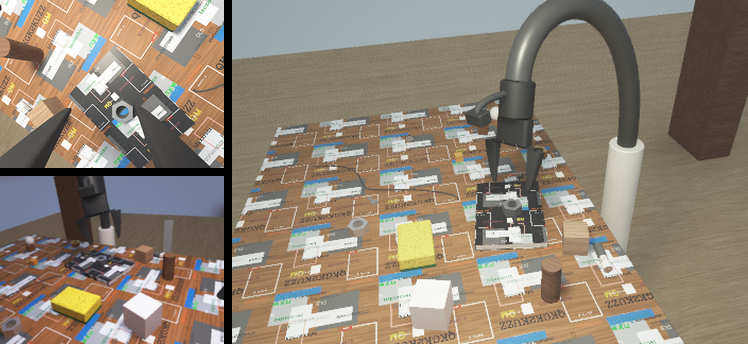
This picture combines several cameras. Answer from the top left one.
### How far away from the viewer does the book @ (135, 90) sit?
Roughly 235 millimeters from the viewpoint.

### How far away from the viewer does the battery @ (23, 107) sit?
Roughly 273 millimeters from the viewpoint.

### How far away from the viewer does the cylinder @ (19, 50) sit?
Roughly 214 millimeters from the viewpoint.

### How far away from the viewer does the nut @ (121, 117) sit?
Roughly 230 millimeters from the viewpoint.

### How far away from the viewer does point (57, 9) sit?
Roughly 262 millimeters from the viewpoint.

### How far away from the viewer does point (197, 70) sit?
Roughly 230 millimeters from the viewpoint.

